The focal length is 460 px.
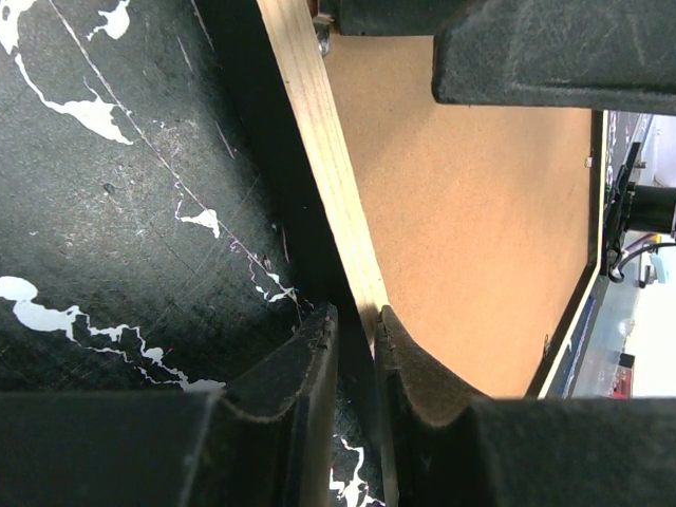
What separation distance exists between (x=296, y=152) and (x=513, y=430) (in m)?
0.10

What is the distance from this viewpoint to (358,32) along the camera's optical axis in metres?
0.13

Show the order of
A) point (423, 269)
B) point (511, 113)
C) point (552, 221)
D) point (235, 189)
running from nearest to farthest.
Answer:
point (235, 189) → point (423, 269) → point (511, 113) → point (552, 221)

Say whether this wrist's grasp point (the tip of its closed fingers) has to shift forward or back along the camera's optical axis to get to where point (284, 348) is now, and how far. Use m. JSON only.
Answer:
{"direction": "back", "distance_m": 0.046}

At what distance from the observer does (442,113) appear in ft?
0.59

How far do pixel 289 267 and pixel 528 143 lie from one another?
188 mm

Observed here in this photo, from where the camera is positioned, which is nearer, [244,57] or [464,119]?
[244,57]

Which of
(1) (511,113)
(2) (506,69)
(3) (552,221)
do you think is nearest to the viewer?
(2) (506,69)

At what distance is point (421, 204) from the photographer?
18.1cm

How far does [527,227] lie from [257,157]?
0.697 feet

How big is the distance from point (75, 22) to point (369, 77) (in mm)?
82

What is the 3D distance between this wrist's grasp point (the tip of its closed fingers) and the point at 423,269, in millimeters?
53

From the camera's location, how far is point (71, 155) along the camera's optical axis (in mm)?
92

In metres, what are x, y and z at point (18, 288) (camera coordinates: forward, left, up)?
(0.088, 0.060, -0.007)

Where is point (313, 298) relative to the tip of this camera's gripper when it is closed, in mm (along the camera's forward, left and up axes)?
(1, 13, 4)

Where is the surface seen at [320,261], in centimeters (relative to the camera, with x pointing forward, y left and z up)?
(13.6, 0.5, -0.2)

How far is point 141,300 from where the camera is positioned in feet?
0.35

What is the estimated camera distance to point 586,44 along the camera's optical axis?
7.4 centimetres

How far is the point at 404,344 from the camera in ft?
0.34

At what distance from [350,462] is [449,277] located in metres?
0.09

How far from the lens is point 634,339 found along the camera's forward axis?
0.97 metres

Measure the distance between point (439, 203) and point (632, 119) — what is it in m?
0.54

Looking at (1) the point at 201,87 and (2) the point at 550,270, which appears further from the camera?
(2) the point at 550,270

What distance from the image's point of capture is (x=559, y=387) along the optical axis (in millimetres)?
483

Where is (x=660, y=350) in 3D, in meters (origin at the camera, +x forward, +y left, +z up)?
(2.218, -1.642, -0.491)

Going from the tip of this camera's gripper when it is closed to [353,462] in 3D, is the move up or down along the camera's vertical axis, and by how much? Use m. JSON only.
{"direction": "down", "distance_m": 0.068}

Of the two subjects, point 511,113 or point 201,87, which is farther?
point 511,113
